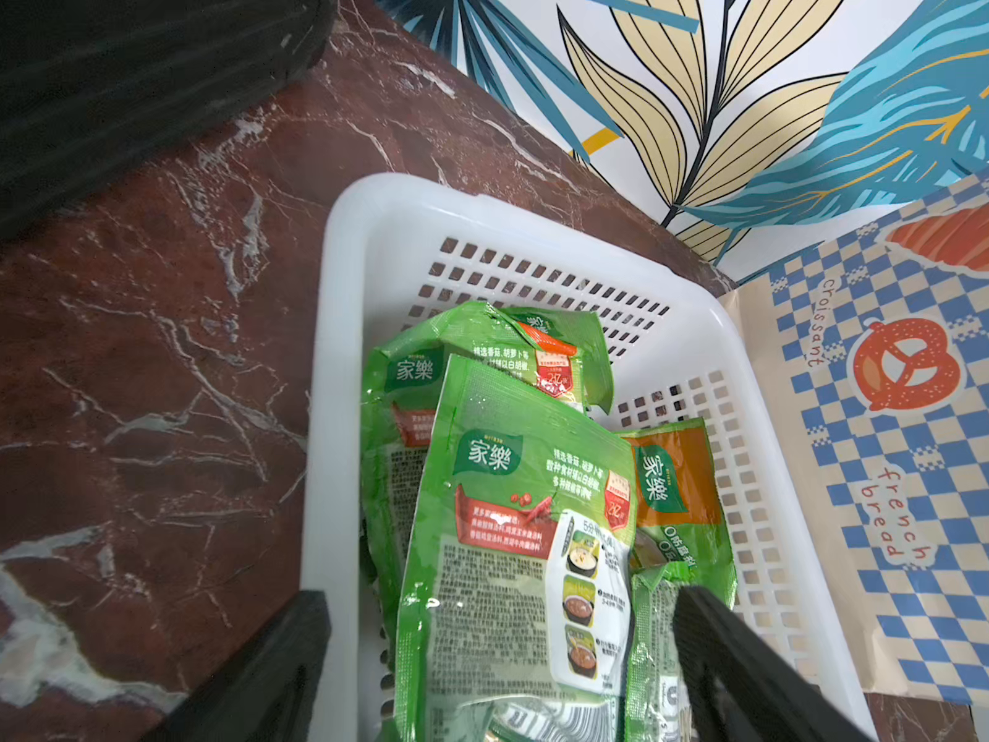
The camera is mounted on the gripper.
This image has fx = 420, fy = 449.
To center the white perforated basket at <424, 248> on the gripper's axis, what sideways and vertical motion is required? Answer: The move is 3 cm left and 5 cm up.
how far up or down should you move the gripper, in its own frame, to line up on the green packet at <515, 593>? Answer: In gripper coordinates, the vertical correction needed to align with the green packet at <515, 593> is 6 cm down.
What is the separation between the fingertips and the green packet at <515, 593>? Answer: That's about 7 cm.
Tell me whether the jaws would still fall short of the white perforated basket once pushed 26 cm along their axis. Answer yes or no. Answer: No
